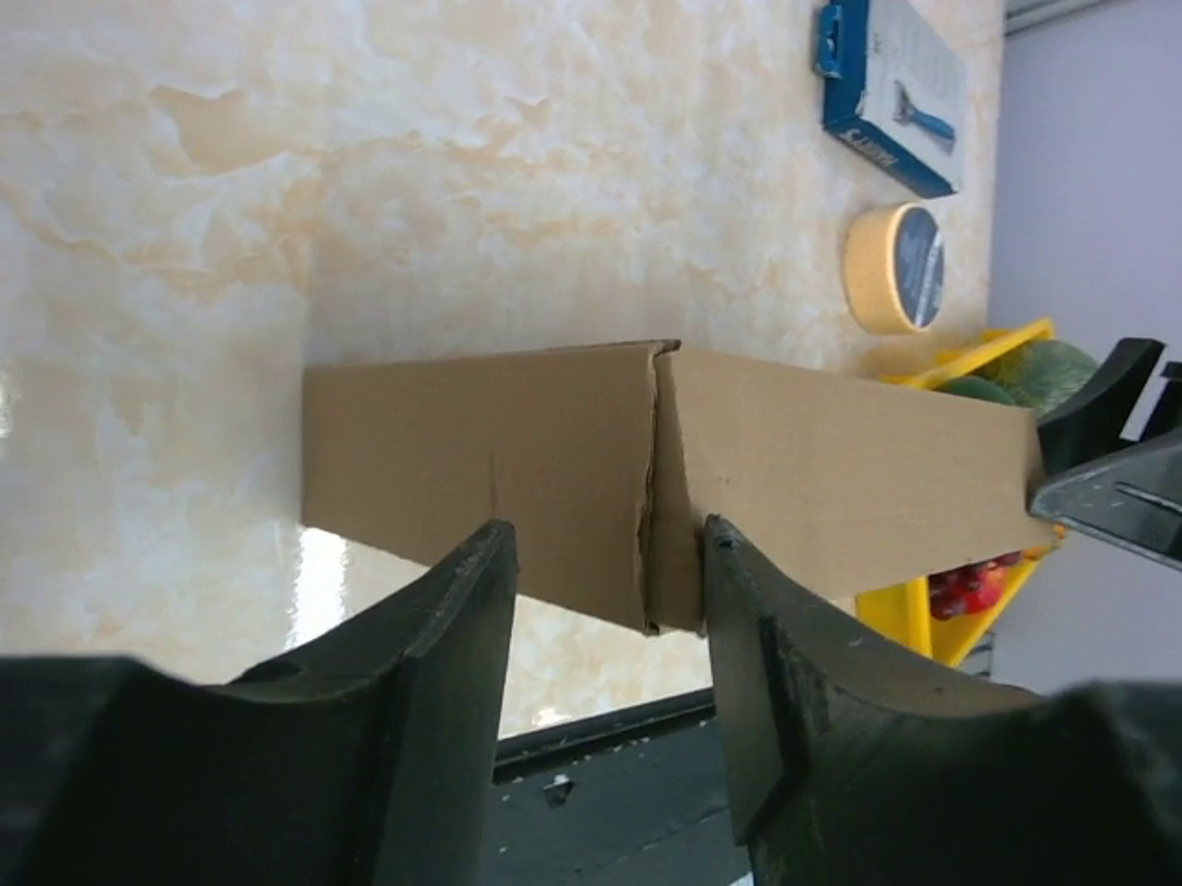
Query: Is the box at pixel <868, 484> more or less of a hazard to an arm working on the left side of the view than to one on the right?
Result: Less.
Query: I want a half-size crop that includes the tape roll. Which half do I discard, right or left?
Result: Left.
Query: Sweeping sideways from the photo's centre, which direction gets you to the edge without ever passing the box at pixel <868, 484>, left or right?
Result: Left.
